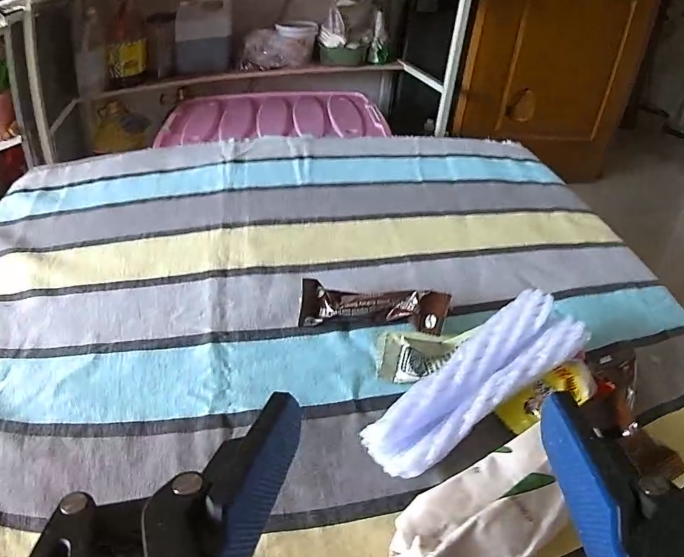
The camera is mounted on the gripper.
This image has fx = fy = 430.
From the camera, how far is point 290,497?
About 15.9 centimetres
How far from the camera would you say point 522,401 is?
About 18.1 centimetres
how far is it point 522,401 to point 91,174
About 40.5 centimetres
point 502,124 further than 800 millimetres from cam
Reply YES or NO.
YES
